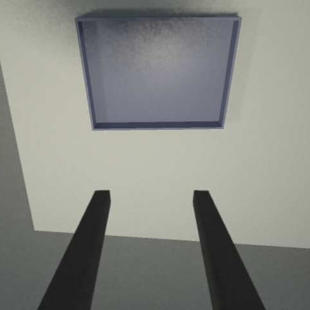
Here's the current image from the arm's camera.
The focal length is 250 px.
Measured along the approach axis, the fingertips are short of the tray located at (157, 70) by 27.9 centimetres.
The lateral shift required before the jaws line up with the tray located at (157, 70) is 0.8 centimetres right.
